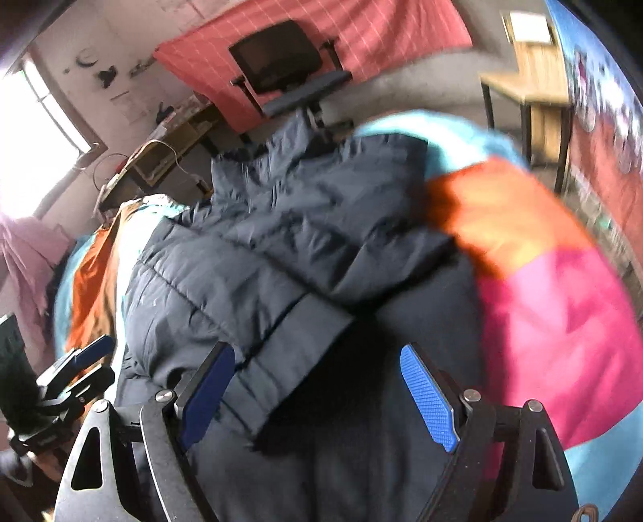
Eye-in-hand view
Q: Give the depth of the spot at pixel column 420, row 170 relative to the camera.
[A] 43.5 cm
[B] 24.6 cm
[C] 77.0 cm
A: [B]
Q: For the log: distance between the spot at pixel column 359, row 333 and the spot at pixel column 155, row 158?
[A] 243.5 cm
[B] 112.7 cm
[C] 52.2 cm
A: [B]
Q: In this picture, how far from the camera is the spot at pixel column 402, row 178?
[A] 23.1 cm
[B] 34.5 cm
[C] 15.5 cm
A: [A]
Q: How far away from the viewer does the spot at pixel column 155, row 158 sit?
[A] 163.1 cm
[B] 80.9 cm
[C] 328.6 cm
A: [B]
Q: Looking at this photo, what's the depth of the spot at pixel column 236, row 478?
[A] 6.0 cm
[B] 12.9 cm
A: [B]
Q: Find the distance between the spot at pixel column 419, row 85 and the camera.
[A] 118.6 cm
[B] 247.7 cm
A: [A]
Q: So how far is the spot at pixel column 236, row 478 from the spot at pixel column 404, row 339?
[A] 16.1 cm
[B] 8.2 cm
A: [A]
